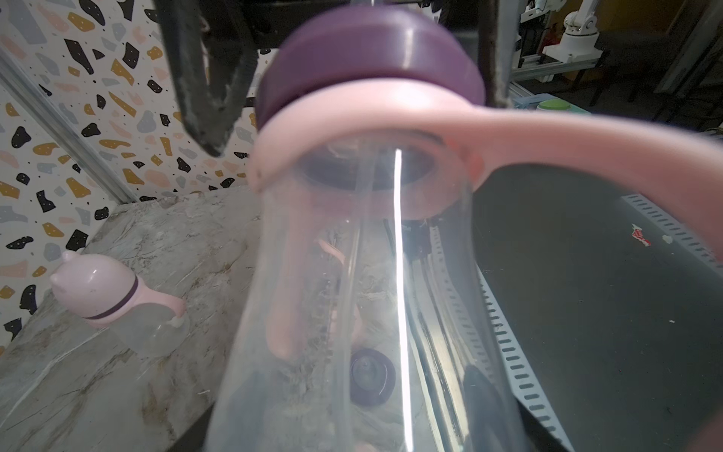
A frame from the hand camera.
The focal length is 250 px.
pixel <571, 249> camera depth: 459 millimetres.
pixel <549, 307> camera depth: 393 millimetres.
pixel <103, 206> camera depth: 671 millimetres.
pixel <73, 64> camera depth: 536 millimetres.
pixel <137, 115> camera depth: 612 millimetres.
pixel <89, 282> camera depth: 292 millimetres.
